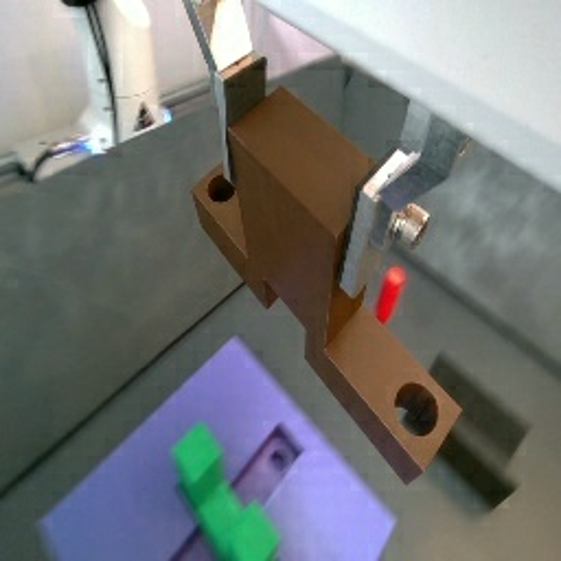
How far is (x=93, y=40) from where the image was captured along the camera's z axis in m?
0.494

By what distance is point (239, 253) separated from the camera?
8.78 inches

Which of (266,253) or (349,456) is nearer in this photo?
(266,253)

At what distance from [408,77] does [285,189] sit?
7.2cm

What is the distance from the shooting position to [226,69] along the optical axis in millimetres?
142

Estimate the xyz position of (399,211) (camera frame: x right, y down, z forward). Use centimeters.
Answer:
(4.0, -1.7, 10.8)

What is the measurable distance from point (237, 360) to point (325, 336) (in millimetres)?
246

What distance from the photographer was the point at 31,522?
1.134 feet

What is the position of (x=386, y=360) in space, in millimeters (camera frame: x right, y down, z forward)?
(61, 31, 185)

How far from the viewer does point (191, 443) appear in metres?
0.295

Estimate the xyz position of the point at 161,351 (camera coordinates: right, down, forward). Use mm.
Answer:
(-152, 70, 462)

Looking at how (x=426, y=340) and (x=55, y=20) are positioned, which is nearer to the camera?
(x=426, y=340)

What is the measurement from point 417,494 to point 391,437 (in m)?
0.281

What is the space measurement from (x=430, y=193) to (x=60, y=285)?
1.926 ft

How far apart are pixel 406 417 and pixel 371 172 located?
1.270ft

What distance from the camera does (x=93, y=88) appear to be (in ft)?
1.776

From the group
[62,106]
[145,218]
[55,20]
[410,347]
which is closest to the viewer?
[145,218]

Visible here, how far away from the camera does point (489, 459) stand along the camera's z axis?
1.231ft

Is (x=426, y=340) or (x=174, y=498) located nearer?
(x=174, y=498)

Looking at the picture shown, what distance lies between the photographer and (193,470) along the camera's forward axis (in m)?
0.283

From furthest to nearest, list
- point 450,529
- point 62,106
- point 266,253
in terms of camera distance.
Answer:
point 62,106, point 450,529, point 266,253

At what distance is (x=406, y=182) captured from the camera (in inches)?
4.01

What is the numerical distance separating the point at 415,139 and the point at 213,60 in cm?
8.5
